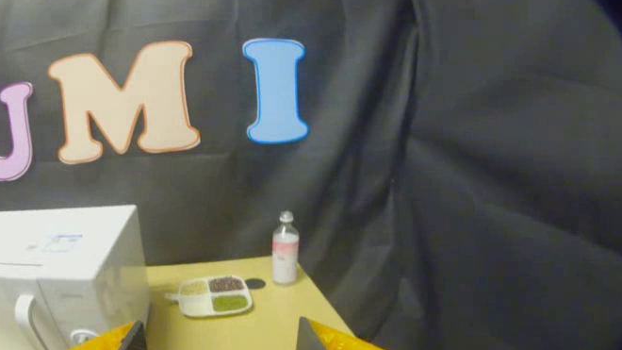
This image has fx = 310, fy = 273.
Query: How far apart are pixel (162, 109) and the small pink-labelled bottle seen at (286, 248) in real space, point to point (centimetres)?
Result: 45.8 centimetres.
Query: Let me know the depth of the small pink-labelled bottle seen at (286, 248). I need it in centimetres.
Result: 63.2 centimetres.
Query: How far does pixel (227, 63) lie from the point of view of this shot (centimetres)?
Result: 66.1 centimetres.
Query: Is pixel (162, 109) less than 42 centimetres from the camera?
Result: No.
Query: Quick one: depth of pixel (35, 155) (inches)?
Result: 19.7 inches.
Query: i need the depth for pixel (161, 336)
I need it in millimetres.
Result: 425 millimetres.
